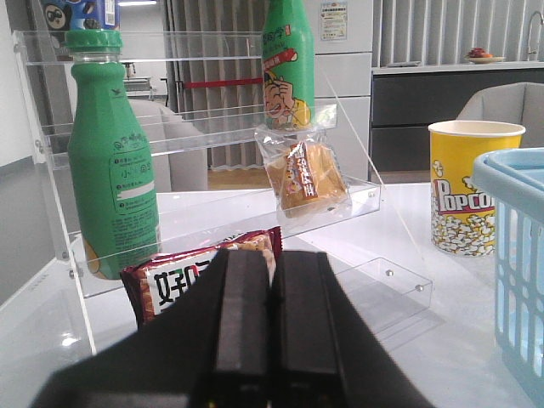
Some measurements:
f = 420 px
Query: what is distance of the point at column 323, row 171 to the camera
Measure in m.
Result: 0.477 meters
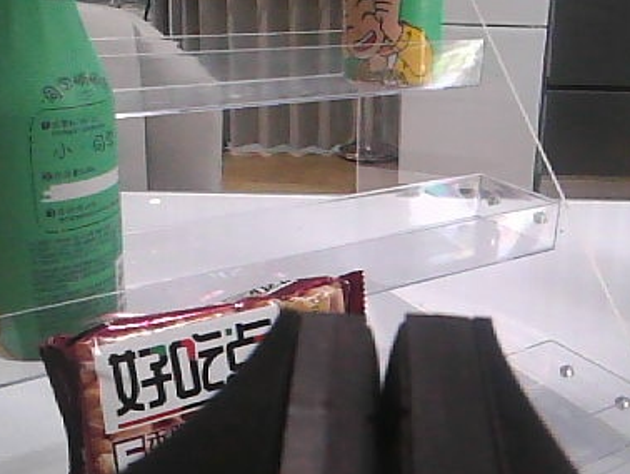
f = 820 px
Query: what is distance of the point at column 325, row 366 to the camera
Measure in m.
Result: 0.100 meters
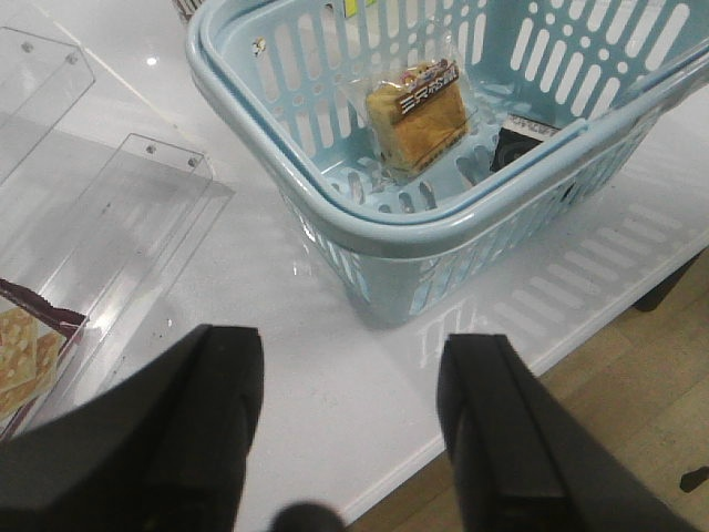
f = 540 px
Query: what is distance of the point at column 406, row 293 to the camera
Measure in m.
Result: 0.349 meters
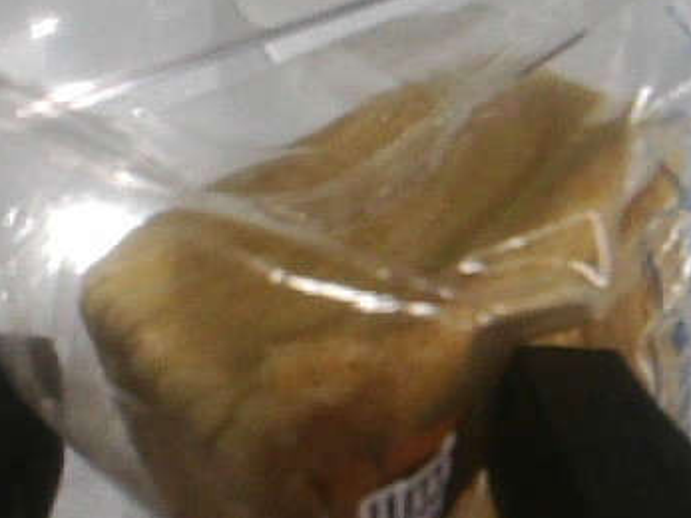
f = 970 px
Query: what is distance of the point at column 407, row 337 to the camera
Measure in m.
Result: 0.101 meters
